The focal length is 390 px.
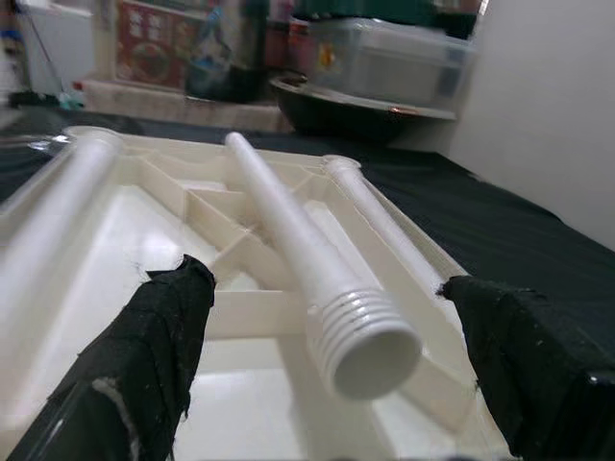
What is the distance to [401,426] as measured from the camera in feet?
0.672

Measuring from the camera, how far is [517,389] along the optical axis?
0.074 metres

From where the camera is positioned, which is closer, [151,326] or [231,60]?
[151,326]

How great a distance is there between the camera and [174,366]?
0.075 m

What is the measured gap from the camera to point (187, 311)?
0.084 m

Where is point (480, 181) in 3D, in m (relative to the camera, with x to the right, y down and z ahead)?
(0.332, -0.096, 0.756)

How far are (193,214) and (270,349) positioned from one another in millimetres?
144

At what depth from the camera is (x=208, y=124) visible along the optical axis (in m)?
1.064

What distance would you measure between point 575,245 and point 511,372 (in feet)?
1.857

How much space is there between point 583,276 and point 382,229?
27.8 centimetres

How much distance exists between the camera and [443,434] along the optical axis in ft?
0.673

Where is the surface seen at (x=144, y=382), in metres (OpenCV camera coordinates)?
(-0.027, 0.025, 0.064)

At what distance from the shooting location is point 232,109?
1063 millimetres

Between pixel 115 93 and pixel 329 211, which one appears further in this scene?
pixel 115 93

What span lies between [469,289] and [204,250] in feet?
0.786

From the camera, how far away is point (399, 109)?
78.7cm

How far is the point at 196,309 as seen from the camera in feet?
0.296

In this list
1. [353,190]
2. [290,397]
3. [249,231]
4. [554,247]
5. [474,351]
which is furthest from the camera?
[554,247]

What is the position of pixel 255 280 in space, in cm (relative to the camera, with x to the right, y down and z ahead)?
(-3.8, 3.5, 27.4)

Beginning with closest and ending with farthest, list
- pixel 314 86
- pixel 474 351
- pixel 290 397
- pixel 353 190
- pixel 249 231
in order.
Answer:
pixel 474 351
pixel 290 397
pixel 249 231
pixel 353 190
pixel 314 86

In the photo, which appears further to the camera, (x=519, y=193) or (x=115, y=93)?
(x=115, y=93)

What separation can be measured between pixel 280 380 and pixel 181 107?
0.972 metres
